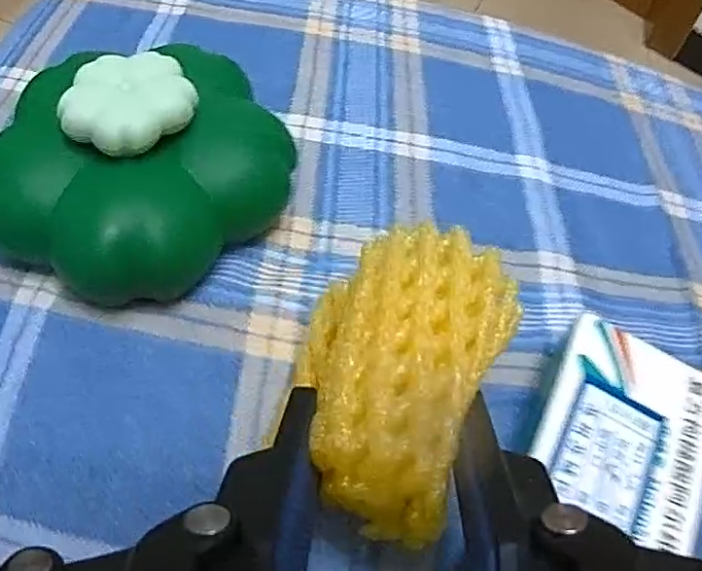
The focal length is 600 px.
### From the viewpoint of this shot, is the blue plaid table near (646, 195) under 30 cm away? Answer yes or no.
yes

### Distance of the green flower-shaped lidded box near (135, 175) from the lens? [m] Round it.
approx. 0.15 m

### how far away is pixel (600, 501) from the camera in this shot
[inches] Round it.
approx. 5 in

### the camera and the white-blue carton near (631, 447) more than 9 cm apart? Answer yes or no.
yes

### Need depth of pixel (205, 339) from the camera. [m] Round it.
approx. 0.15 m

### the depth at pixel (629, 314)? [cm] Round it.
approx. 18 cm

